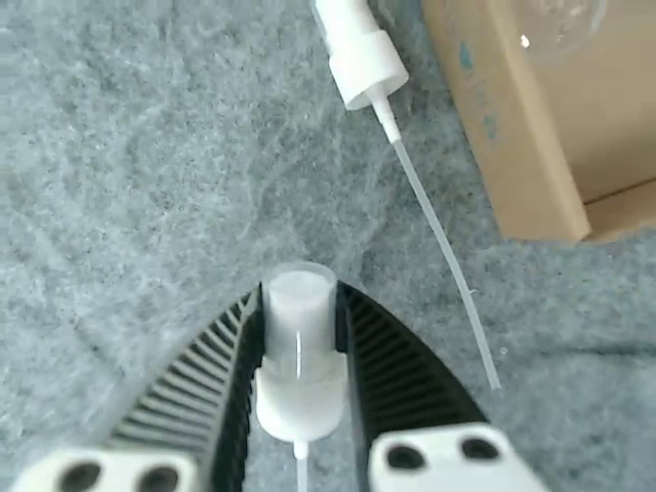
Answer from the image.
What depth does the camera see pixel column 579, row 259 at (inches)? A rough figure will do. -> Close to 6 in.
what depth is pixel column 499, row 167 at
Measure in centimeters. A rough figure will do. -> About 14 cm.
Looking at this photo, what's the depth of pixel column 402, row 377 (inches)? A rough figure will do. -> Its depth is about 4 in.
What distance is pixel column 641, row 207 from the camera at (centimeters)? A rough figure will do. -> That's 14 cm.
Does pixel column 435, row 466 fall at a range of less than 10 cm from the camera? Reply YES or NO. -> YES
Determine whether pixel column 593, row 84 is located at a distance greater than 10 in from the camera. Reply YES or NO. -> NO
